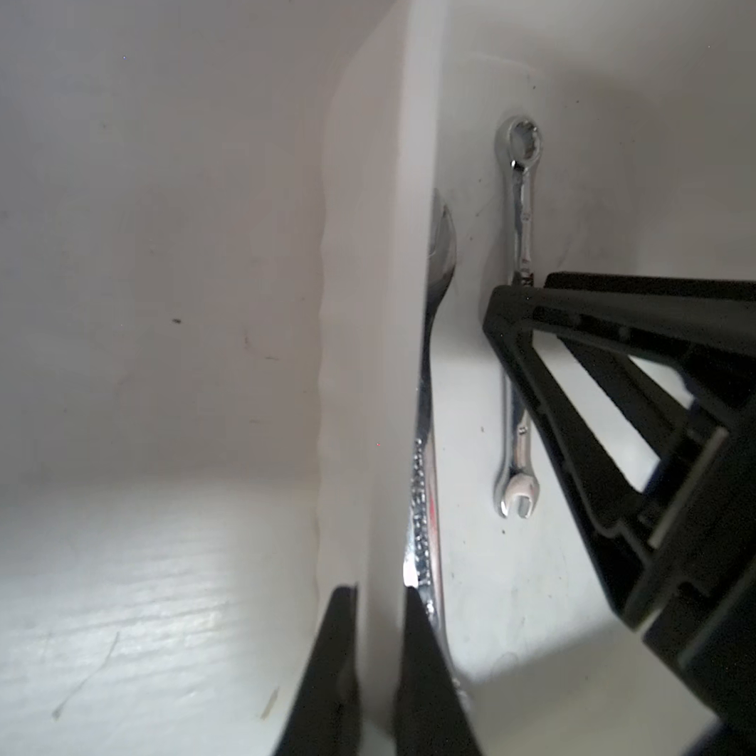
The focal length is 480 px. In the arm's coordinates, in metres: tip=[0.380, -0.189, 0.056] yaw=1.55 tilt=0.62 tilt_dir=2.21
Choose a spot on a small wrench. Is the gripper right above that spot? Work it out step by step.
Small wrench: pixel (521, 141)
Spot straight below the gripper: (303, 513)
Offset right in the image: about 0.066 m
Offset up in the image: about 0.098 m
Image right, in the arm's axes = (cos(yaw), sin(yaw)) = (cos(1.55), sin(1.55)) = (0.021, 1.000)
Image up, in the arm's axes = (-sin(yaw), cos(yaw)) = (-1.000, 0.021)
Move = offset right * image right + offset up * image up = 0.066 * (0.021, 1.000) + 0.098 * (-1.000, 0.021) = (-0.097, 0.068) m
Target = tip + move = (0.380, -0.189) + (-0.097, 0.068) = (0.283, -0.121) m
Length of the move = sqrt((-0.097)^2 + 0.068^2) = 0.118 m
Lined up (within 0.02 m)? 0.118 >= 0.02, so no
